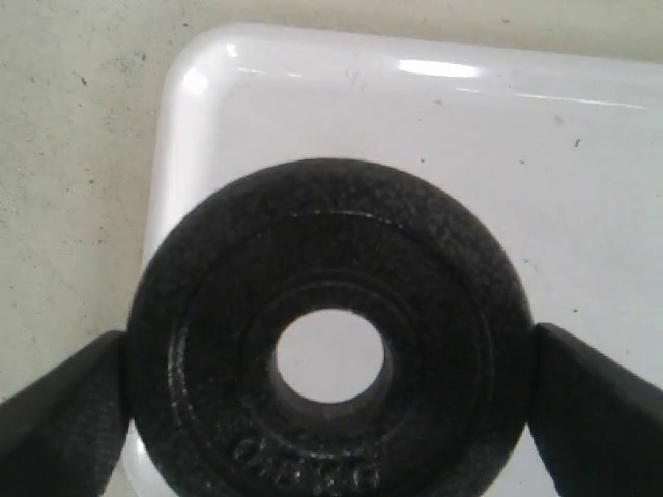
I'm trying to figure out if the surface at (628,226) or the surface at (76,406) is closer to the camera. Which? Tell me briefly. The surface at (76,406) is closer to the camera.
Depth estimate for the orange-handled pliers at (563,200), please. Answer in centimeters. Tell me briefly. I can't spot any orange-handled pliers.
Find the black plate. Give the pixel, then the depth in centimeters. (328,234), 9.7 centimeters
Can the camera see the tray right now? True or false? True
